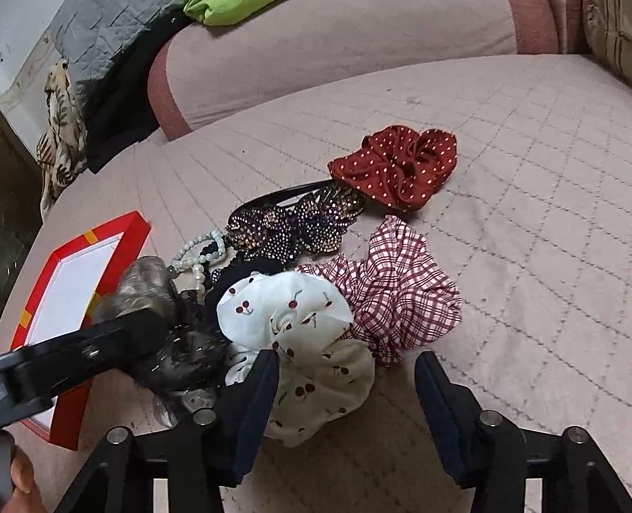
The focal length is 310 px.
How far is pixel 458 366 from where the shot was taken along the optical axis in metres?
0.134

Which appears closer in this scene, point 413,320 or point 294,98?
point 413,320

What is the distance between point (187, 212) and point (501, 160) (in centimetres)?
31.0

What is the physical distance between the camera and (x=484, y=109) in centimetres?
25.6

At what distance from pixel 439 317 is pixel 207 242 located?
0.713ft

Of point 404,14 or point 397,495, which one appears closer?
point 397,495

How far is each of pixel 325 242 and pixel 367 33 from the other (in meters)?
0.405

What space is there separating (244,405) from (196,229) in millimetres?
245

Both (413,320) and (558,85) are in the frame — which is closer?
(413,320)

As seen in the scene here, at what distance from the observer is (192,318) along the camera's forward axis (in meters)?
0.141

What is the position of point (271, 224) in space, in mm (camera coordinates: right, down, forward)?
(-29, -21, 199)

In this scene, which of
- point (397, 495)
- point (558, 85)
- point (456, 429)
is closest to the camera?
point (456, 429)

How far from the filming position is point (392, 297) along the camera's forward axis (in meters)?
0.146

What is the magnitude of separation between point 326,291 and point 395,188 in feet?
0.296

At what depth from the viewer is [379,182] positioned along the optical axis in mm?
192

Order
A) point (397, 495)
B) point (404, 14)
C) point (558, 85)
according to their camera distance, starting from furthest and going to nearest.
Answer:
point (404, 14) > point (558, 85) > point (397, 495)

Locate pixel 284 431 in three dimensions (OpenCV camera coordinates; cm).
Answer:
(-1.5, 7.4, 11.6)

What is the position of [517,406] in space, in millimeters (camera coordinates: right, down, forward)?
(92, 68, 108)

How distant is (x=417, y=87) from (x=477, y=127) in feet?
0.423

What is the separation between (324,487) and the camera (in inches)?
4.69

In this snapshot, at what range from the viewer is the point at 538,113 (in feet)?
0.749

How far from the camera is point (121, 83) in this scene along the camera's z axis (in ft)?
1.810

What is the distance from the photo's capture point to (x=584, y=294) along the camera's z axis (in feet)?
0.403
